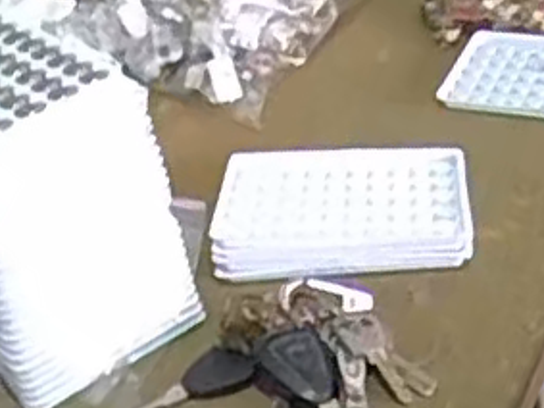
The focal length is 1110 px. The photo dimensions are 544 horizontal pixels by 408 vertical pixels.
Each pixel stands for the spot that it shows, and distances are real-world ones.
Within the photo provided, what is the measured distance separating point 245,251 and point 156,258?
0.053 meters

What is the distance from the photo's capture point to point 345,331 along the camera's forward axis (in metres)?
0.499

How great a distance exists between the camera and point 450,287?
54.1 centimetres

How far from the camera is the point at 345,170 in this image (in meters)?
0.605

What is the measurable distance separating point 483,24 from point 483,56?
4.0 centimetres

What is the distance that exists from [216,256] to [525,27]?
1.007 feet

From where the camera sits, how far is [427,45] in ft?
2.518

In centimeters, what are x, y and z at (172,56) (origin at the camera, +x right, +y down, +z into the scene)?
(-6.6, -9.8, 74.8)

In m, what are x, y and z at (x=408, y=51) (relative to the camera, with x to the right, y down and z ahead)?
(0.093, -0.105, 0.754)

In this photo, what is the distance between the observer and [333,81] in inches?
28.02

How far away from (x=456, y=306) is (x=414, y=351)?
4.0 cm

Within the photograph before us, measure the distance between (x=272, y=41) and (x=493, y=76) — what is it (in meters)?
0.156

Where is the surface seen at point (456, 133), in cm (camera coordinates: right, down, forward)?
(11.2, -4.3, 66.3)

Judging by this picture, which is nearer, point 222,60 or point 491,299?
point 491,299

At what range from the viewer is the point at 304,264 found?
552 mm

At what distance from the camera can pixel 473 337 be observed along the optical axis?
0.505 meters

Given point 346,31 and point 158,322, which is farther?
point 346,31

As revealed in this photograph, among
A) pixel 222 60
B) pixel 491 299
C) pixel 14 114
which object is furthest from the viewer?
pixel 222 60

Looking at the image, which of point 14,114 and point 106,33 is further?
point 106,33

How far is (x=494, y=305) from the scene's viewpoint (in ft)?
1.723

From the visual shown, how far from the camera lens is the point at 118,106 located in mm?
491

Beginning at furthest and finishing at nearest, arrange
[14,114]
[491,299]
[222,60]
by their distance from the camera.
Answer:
[222,60] > [491,299] > [14,114]
